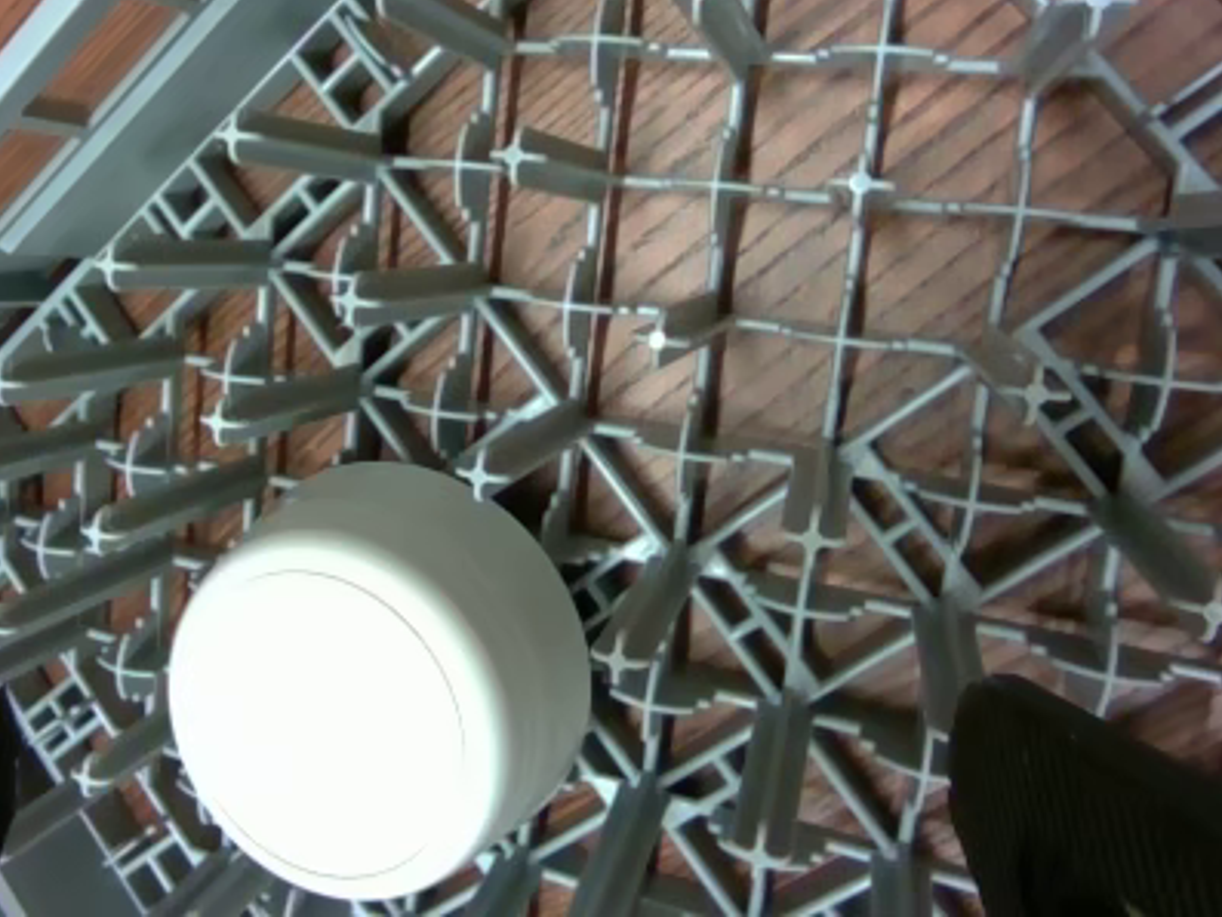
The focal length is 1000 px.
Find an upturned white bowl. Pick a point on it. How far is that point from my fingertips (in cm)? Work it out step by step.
Where the fingertips would meet: pixel (478, 726), depth: about 9.5 cm
Upturned white bowl: pixel (377, 678), depth: about 24.5 cm
Ahead = object depth - fingertip depth = 24.5 - 9.5 = 15.0 cm
Right of the fingertips: about -2.5 cm
Down from the fingertips: about 4.4 cm
Distance = sqrt(ahead^2 + right^2 + down^2) = sqrt(15.0^2 + (-2.5)^2 + 4.4^2) = 15.8 cm
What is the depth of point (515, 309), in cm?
31.6
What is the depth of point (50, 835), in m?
0.377
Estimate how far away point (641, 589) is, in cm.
26.9
